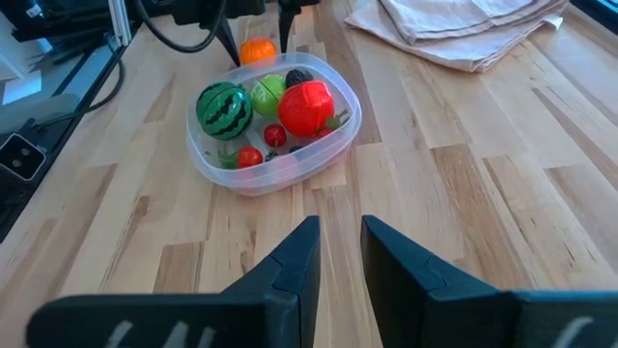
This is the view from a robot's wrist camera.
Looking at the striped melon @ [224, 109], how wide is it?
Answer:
2.1in
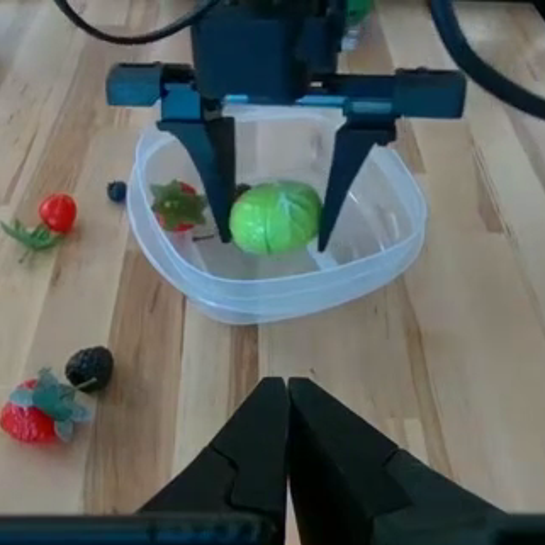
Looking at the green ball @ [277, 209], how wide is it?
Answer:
1.9in
